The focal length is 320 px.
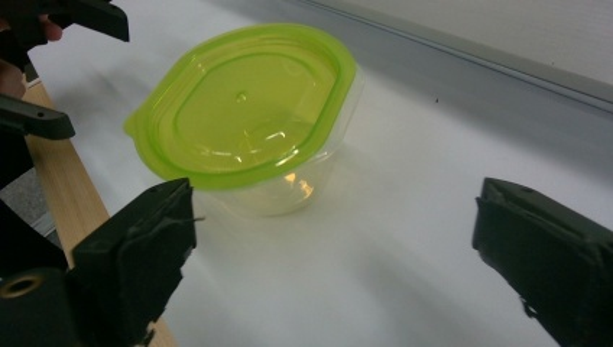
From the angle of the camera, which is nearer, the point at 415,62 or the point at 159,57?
the point at 415,62

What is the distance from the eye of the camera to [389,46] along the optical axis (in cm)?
23.4

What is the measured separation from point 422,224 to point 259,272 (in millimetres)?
88

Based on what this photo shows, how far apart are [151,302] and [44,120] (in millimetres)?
169

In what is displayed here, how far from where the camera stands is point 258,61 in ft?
0.56

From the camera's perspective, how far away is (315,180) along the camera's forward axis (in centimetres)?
18.7

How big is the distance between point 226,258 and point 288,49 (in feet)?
0.39

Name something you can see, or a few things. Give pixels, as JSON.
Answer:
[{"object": "tub", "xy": [245, 123]}]

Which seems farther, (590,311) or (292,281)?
(292,281)

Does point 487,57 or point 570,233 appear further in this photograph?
point 487,57

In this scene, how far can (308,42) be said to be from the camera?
16.4cm

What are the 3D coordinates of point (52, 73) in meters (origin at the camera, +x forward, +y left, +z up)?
(0.336, 0.272, 0.108)

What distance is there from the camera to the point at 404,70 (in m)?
0.22

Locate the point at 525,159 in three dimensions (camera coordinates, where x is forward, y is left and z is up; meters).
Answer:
(0.164, -0.115, 0.007)

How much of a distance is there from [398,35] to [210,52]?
5.64 inches

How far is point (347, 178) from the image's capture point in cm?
18.3

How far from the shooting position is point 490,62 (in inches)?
7.70

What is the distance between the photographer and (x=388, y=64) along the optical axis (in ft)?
0.74
